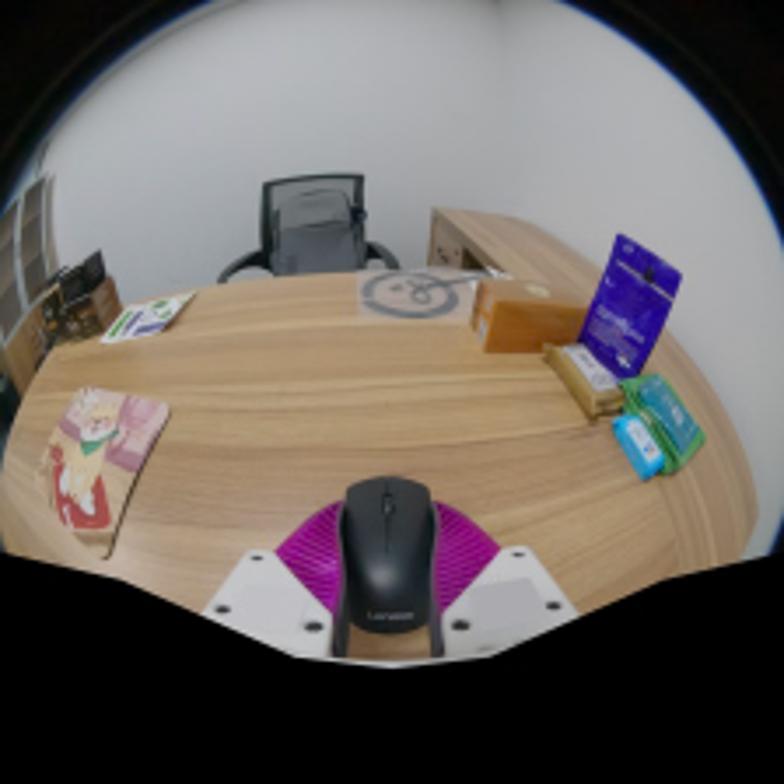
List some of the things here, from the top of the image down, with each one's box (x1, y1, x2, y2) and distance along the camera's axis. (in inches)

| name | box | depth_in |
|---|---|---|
| black mesh office chair | [217, 175, 399, 284] | 37.6 |
| purple pouch | [578, 234, 682, 378] | 12.4 |
| brown snack package | [542, 343, 623, 424] | 11.5 |
| blue small packet | [612, 413, 665, 480] | 10.3 |

